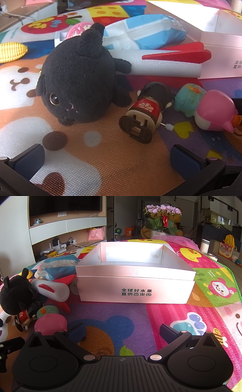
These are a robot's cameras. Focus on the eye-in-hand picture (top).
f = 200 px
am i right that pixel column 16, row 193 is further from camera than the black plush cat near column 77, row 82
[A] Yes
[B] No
B
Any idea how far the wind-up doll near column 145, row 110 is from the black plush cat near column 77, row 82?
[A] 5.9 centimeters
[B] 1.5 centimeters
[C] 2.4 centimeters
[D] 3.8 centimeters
A
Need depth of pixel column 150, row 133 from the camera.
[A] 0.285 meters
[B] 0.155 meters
B
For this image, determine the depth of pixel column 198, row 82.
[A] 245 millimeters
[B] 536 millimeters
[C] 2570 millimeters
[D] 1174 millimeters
A
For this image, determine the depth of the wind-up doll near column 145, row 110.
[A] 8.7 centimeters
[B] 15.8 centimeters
B
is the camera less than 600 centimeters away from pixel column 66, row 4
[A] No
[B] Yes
B
